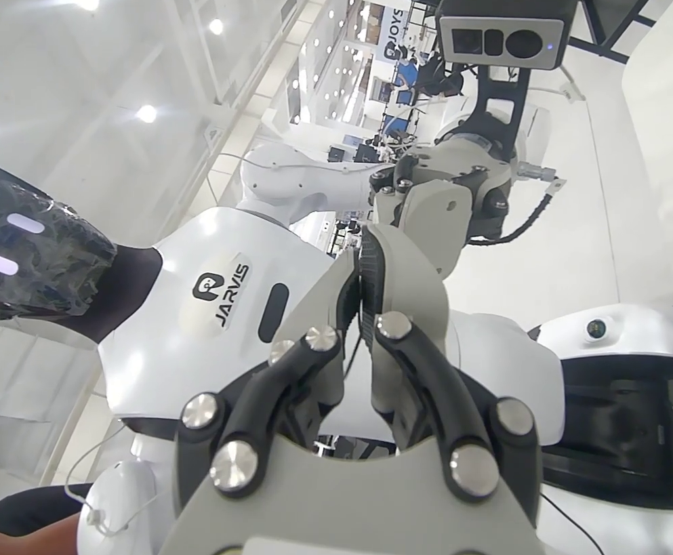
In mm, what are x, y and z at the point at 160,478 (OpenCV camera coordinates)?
(-197, 227, 375)

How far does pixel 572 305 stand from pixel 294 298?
1323mm

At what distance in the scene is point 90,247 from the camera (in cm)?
39.4

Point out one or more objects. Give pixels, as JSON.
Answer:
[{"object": "thin zip tie", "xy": [350, 358]}]

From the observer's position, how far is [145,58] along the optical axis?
10.532 feet

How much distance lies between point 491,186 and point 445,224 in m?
0.04

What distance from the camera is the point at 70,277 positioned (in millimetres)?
381

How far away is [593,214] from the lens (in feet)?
4.08

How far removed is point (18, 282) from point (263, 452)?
0.45m

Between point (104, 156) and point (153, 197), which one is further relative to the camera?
point (153, 197)

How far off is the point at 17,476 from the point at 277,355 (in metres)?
5.13

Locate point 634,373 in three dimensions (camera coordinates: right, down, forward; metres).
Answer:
(0.640, 0.210, 0.664)

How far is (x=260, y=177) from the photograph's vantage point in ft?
1.69

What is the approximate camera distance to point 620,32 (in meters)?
0.76

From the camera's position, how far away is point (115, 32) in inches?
111.08

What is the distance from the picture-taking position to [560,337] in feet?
2.76

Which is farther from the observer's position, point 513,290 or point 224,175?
point 224,175

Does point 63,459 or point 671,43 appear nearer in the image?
point 671,43
